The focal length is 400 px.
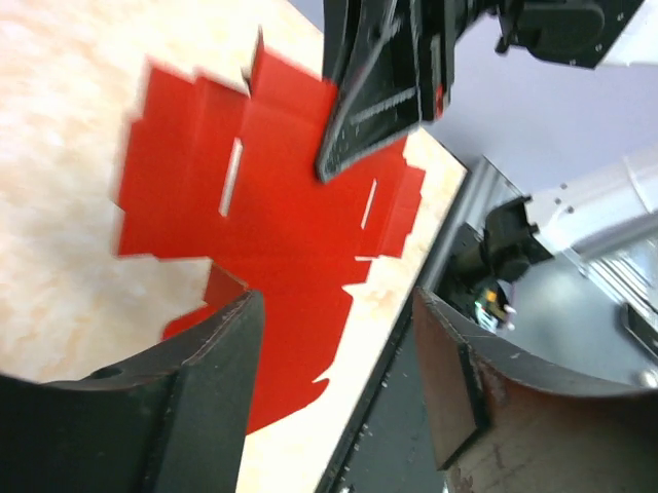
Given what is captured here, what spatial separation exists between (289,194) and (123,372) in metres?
0.153

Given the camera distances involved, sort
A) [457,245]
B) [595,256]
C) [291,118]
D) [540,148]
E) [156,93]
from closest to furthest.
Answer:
[156,93] < [291,118] < [457,245] < [540,148] < [595,256]

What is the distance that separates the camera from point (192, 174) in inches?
6.68

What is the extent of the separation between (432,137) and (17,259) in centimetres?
64.8

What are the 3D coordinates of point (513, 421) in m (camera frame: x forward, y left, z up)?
(0.062, -0.028, -0.027)

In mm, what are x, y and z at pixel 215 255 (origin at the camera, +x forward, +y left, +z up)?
(191, 57, -4)

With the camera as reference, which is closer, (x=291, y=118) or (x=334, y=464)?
(x=291, y=118)

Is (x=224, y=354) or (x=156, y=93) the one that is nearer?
(x=224, y=354)

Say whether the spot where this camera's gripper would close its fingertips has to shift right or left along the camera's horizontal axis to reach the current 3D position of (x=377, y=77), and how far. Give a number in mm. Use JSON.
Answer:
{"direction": "right", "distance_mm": 24}

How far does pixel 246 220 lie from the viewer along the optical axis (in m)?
0.200

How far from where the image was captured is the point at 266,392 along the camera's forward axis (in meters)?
0.260

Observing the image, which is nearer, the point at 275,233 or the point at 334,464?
the point at 275,233

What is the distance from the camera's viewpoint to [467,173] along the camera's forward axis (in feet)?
2.546

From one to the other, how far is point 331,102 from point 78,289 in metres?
0.281

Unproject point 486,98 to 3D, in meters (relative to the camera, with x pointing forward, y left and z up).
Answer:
(0.722, -0.276, 0.270)

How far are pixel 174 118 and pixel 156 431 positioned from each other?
0.127m

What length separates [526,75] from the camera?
0.670m

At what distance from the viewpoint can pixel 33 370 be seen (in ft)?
1.007

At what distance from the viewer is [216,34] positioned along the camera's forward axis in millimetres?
576

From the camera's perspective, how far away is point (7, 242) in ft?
1.099

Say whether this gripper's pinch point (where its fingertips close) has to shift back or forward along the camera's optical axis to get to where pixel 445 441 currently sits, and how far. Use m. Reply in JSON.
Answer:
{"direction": "back", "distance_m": 0.048}

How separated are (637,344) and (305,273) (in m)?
0.829

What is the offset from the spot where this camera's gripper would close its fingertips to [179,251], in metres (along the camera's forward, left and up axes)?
(0.027, 0.069, 0.017)

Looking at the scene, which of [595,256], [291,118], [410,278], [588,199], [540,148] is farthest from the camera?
[595,256]

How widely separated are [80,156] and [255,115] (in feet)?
1.001

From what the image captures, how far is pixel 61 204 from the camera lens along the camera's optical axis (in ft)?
1.212

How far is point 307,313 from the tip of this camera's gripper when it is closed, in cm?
12.1
